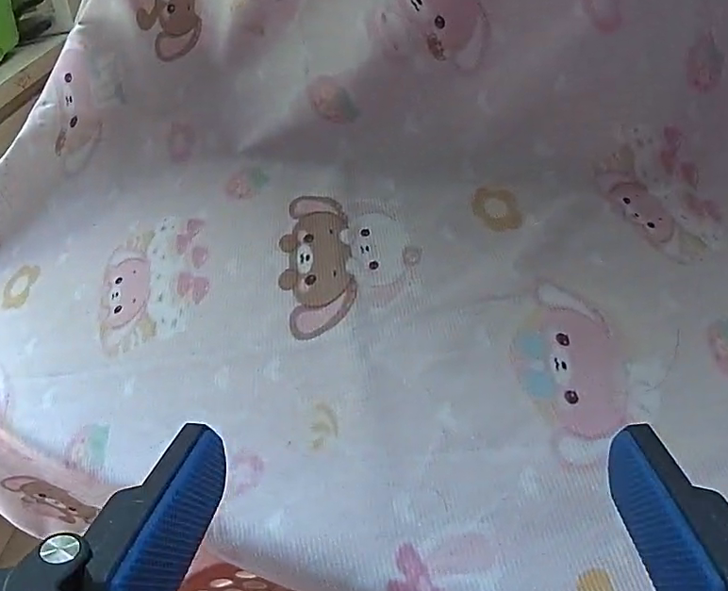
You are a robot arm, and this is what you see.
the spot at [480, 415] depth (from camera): 20.4 cm
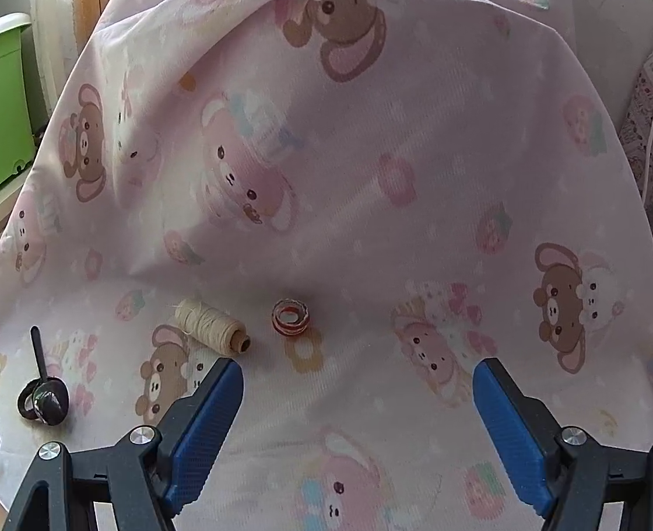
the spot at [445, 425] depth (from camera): 17.4 cm
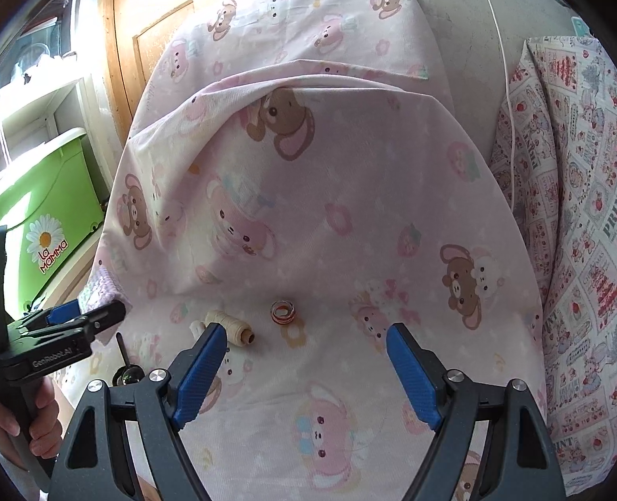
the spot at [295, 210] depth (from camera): 18.0 cm
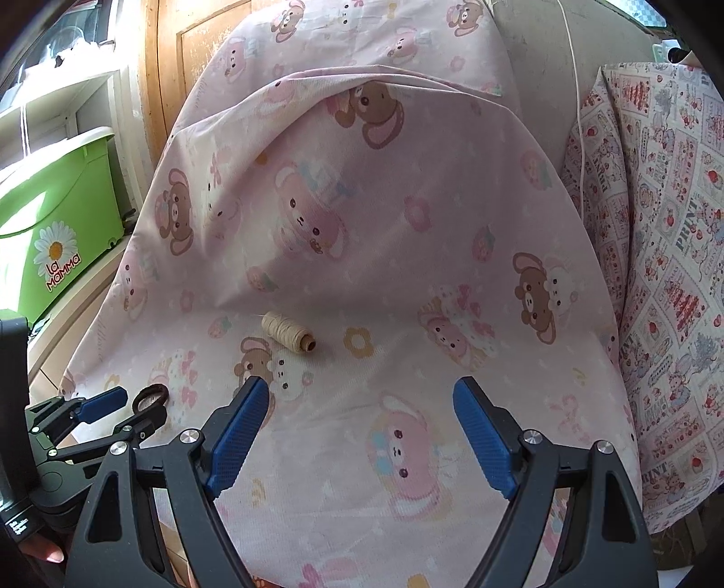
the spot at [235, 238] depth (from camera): 24.7 cm
